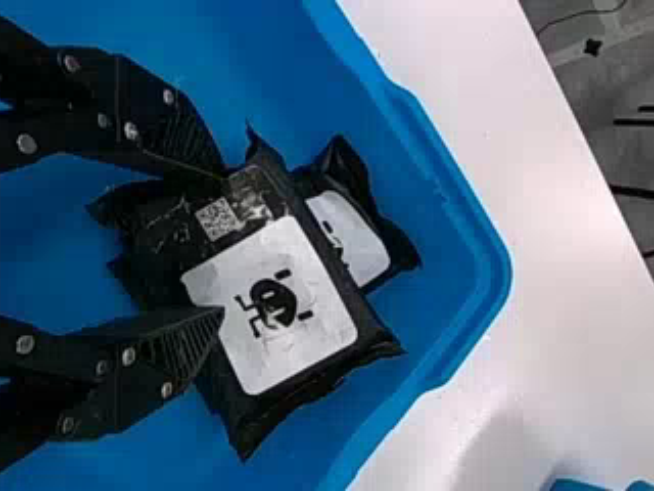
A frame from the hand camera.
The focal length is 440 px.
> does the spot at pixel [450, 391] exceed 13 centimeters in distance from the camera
yes
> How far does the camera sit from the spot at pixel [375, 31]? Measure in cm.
Its depth is about 27.6 centimeters.
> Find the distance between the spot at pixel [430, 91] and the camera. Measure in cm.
It's about 29.5 centimeters away.
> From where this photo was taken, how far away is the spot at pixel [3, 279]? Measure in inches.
Estimated at 7.8 inches.
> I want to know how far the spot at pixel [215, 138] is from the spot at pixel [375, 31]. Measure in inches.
That's roughly 4.9 inches.
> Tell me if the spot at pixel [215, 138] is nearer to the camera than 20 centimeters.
no
